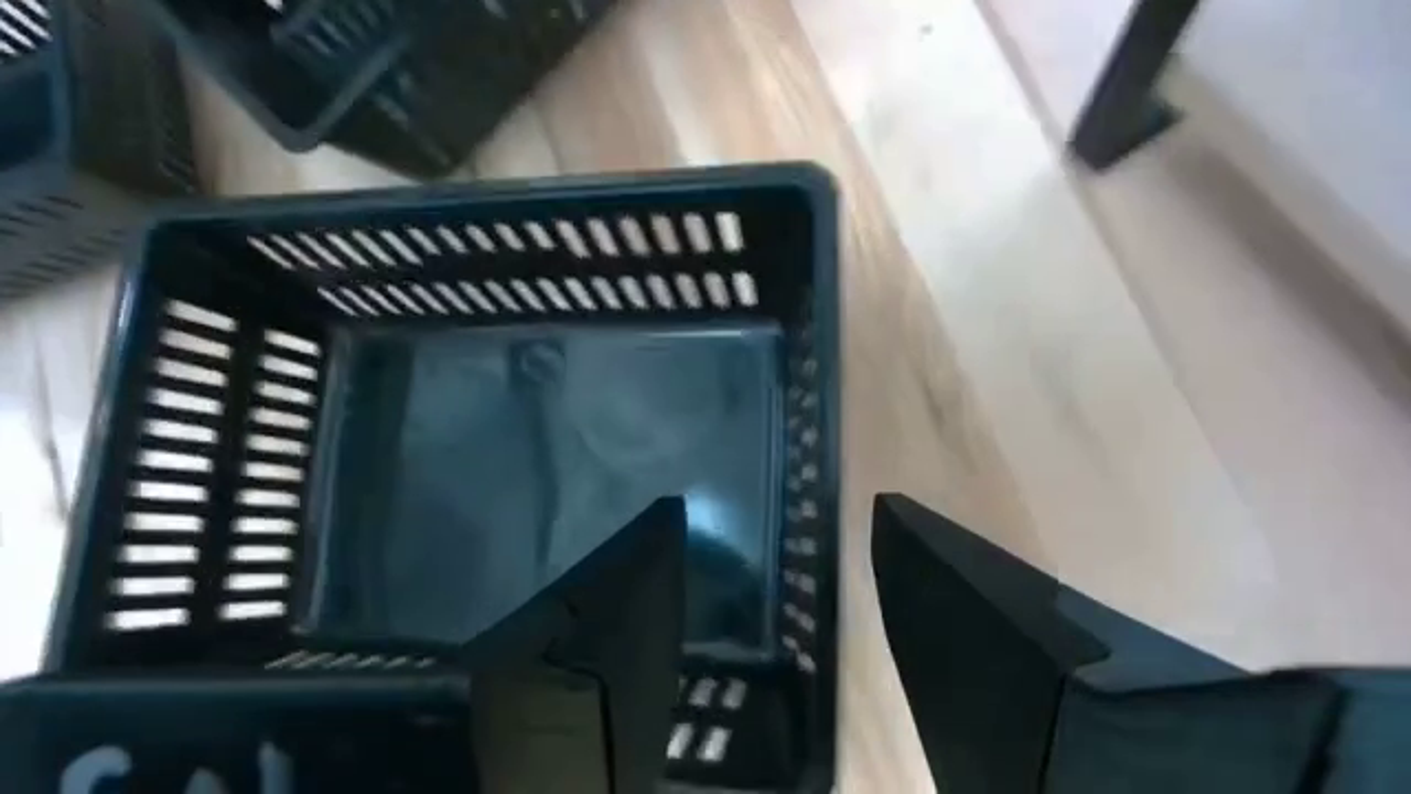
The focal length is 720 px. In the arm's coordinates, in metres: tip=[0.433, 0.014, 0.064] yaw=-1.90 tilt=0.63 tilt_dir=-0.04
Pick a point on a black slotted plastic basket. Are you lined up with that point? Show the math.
Black slotted plastic basket: at (433, 367)
Spot straight below the gripper: (806, 546)
Error right in the picture ≈ -0.102 m
Error up in the picture ≈ 0.050 m
Picture right, in the arm's axes = (cos(yaw), sin(yaw)) = (cos(-1.90), sin(-1.90)) = (-0.323, -0.946)
Picture up, in the arm's axes = (-sin(yaw), cos(yaw)) = (0.946, -0.323)
Move = error right * picture right + error up * picture up = -0.102 * (-0.323, -0.946) + 0.050 * (0.946, -0.323) = (0.080, 0.080) m
Goal = tip + move = (0.433, 0.014) + (0.080, 0.080) = (0.513, 0.094) m
Length of the move = sqrt(0.080^2 + 0.080^2) = 0.113 m
Lined up (within 0.02 m)? 0.113 >= 0.02, so no
